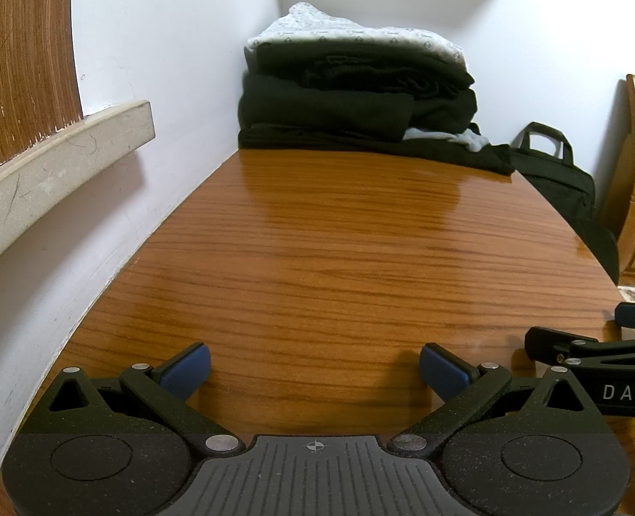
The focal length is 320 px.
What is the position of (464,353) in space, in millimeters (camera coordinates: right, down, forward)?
(78, 50, 154)

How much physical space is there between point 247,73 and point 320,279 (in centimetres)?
36.5

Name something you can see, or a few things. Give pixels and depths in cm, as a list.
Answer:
- wooden table (331, 256): 22.5 cm
- beige ledge (52, 179): 10.0 cm
- white patterned garment (352, 31): 34.9 cm
- black bag (566, 192): 59.7 cm

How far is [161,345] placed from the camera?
158 millimetres

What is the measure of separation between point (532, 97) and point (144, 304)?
854mm

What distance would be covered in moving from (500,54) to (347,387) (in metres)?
0.775

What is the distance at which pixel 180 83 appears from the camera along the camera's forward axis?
257 mm

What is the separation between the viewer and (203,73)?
11.64 inches

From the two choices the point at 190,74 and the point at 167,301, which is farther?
the point at 190,74

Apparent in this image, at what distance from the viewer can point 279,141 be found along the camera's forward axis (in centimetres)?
40.4

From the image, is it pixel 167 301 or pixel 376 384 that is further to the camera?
pixel 167 301

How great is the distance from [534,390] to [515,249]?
211 millimetres

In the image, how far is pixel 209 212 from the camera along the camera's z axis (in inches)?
10.74

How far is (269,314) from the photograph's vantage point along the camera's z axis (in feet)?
0.592

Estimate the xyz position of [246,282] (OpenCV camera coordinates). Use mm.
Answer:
(-45, 15, 203)

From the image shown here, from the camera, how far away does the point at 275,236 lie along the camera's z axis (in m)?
0.245

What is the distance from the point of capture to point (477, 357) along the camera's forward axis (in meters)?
0.151

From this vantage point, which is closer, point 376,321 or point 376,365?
point 376,365
